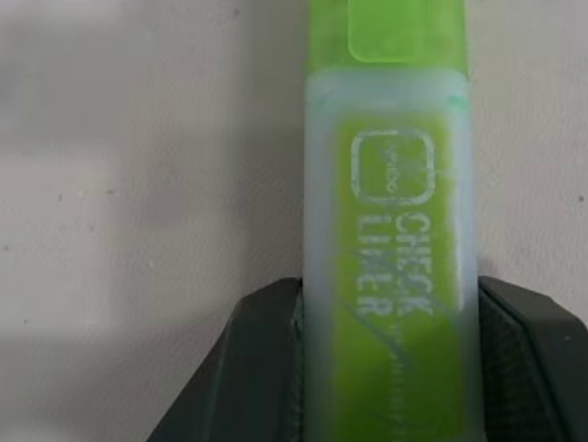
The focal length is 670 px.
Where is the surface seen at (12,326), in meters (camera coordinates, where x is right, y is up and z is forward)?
(-0.045, -0.017, 0.108)

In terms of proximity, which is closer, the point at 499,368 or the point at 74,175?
the point at 499,368

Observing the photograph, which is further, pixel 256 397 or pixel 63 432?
pixel 63 432

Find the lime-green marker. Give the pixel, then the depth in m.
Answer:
(395, 261), 0.087 m

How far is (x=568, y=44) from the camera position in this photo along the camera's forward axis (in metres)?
0.12

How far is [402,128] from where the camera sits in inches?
3.62

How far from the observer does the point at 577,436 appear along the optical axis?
61 mm

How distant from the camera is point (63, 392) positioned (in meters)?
0.10

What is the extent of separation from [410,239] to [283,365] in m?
0.03

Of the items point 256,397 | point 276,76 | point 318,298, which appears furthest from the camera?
point 276,76

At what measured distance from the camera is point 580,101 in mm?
112

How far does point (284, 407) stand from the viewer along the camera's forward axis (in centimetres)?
6.7

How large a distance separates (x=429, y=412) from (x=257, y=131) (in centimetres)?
5.3

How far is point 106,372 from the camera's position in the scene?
10.4 centimetres

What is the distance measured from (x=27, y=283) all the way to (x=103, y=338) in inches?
0.64

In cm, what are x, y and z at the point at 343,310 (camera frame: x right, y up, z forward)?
(0.6, -1.2, 8.6)

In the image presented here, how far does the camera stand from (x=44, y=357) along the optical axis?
10.7 cm

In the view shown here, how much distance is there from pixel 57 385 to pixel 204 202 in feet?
0.12
